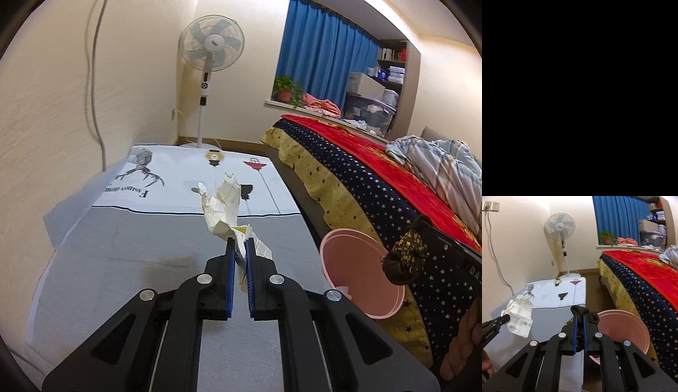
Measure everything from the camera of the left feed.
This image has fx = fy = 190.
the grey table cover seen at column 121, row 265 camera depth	8.8 in
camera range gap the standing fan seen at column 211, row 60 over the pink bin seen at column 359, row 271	23.7 in
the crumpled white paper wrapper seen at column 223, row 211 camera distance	5.7 in
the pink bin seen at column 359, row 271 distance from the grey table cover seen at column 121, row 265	21.6 in
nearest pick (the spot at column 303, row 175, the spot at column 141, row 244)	the spot at column 141, row 244
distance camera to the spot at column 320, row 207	26.2 in
